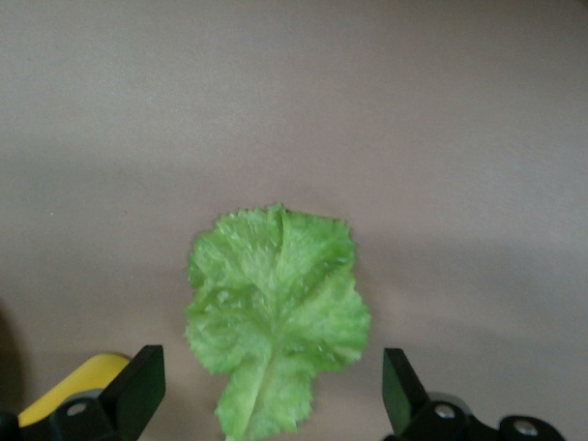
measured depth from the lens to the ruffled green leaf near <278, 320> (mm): 236
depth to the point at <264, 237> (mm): 239
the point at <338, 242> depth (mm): 234
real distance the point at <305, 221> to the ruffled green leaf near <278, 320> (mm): 65
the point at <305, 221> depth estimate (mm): 232
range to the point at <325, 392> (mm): 256
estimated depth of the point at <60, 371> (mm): 266
